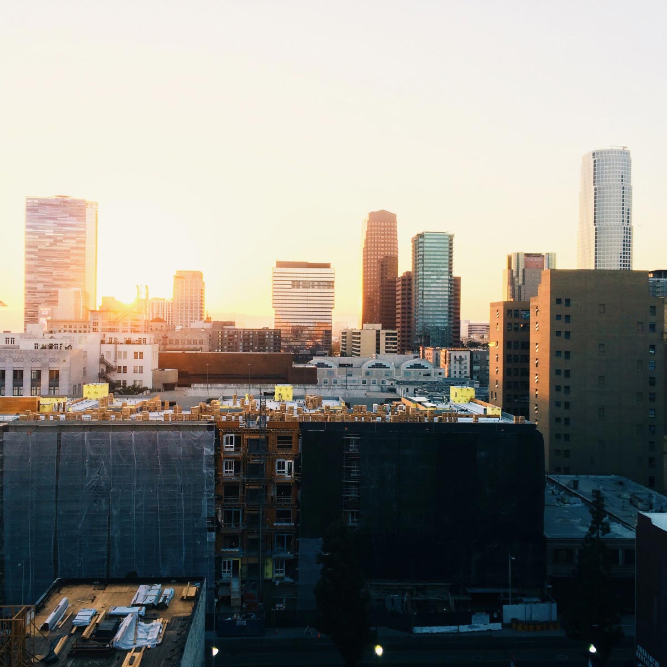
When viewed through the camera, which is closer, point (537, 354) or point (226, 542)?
point (226, 542)

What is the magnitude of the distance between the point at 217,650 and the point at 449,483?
1634 centimetres

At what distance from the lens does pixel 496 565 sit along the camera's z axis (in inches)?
1566

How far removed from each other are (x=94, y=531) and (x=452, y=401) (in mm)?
30897

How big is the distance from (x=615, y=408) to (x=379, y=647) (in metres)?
45.6

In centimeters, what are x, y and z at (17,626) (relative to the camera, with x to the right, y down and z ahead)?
(-976, 904, 2012)

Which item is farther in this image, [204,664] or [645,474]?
[645,474]

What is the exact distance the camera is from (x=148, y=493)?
126 ft

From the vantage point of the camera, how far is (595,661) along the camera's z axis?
3341cm

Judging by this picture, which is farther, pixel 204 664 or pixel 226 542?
pixel 226 542

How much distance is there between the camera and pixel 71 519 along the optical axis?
125ft

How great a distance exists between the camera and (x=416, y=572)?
39469 millimetres

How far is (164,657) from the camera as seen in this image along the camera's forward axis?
2191 cm

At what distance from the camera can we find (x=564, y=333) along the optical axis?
69188 mm

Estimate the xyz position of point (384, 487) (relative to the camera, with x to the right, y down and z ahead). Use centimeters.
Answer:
(315, 944, 3988)

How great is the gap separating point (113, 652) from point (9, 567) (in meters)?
19.3

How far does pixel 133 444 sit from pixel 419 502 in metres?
17.6

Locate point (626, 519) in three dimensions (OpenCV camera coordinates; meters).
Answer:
(21.21, 13.48, 47.25)

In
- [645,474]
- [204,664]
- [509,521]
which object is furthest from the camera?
[645,474]

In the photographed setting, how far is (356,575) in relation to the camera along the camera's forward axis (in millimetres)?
33688

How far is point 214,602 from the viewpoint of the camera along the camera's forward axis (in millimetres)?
38469

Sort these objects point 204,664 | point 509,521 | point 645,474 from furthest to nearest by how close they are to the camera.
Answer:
1. point 645,474
2. point 509,521
3. point 204,664

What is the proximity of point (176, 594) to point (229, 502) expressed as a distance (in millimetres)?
12534
